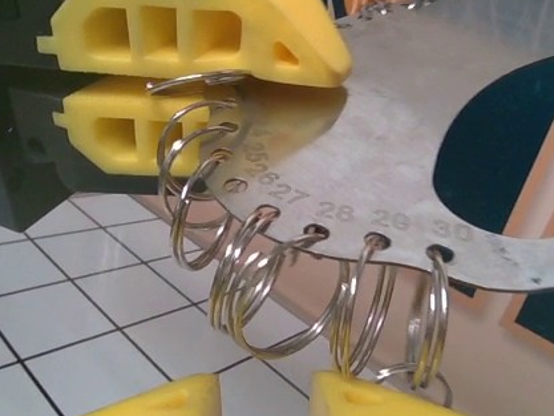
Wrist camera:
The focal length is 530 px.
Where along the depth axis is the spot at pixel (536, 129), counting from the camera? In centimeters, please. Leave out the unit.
48.6

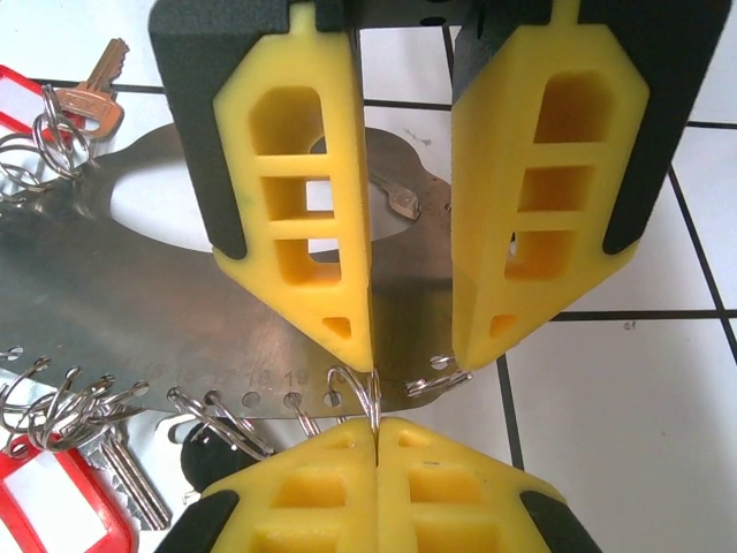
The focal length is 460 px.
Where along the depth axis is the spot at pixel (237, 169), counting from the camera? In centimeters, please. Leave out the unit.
7.0

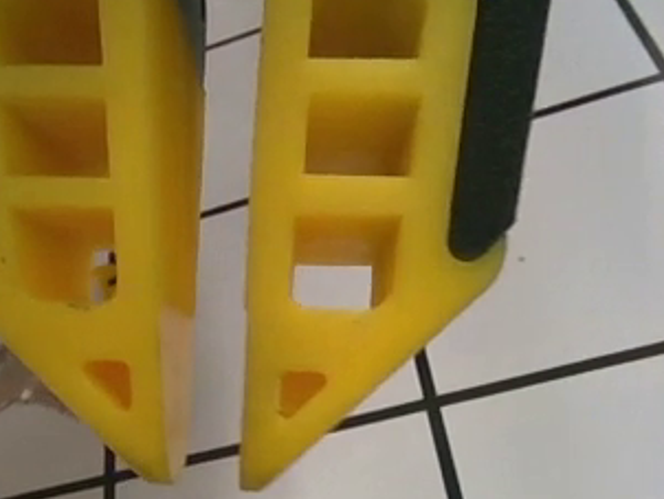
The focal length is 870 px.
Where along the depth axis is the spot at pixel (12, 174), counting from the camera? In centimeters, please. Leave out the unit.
8.7

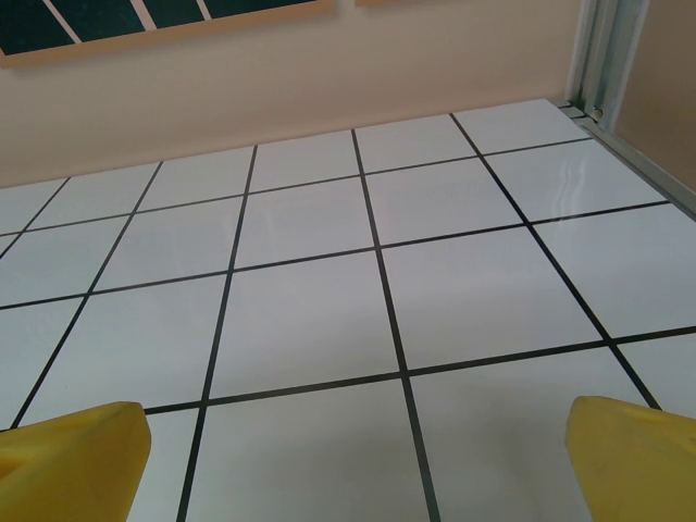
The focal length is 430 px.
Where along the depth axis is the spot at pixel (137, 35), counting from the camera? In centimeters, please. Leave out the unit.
40.6

